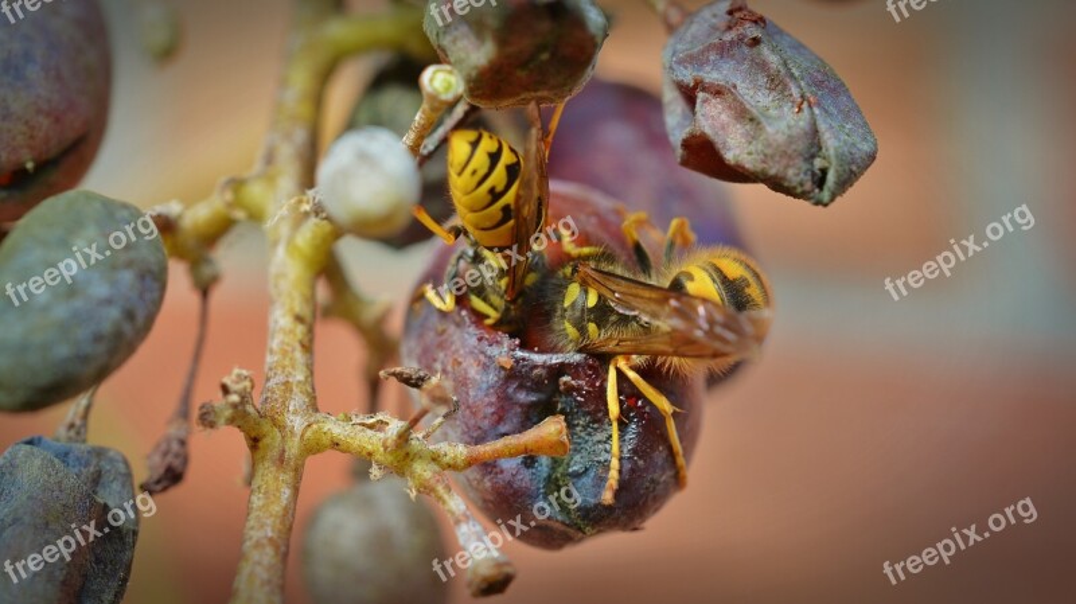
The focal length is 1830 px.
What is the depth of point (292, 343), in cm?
10.9
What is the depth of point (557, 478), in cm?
10.9
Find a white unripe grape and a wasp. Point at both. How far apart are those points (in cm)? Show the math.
White unripe grape: pixel (369, 183), depth ~ 8.8 cm
Wasp: pixel (658, 318), depth ~ 10.6 cm
Gap in the image plane ~ 1.6 cm
Depth gap = 10.6 - 8.8 = 1.8 cm
Distance = sqrt(gap in the image plane**2 + depth gap**2) = sqrt(1.6**2 + 1.8**2) = 2.4 cm
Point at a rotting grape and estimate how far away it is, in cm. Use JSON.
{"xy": [544, 392], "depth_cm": 10.8}
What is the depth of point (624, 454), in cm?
10.8
